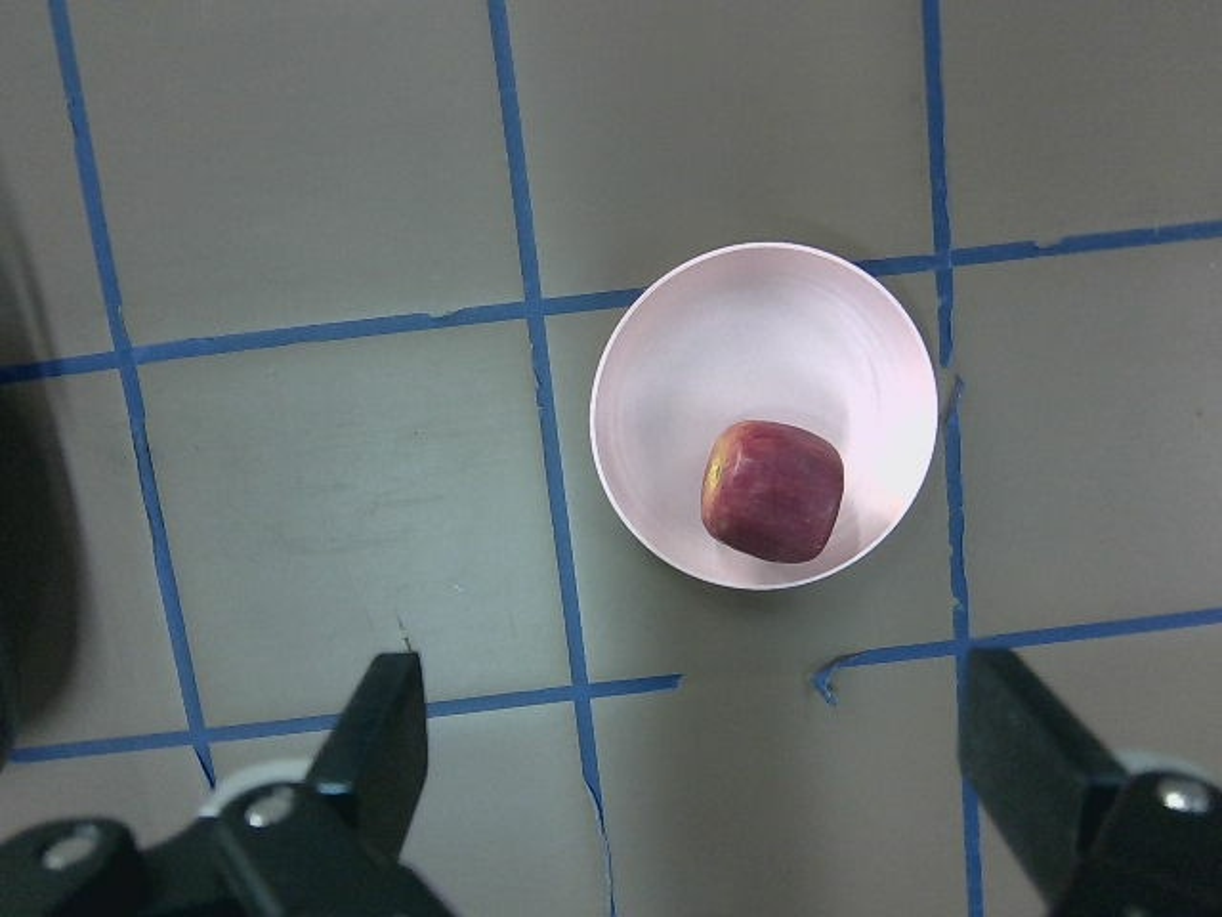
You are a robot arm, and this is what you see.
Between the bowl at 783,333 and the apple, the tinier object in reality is the apple.
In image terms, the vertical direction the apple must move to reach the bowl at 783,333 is up.
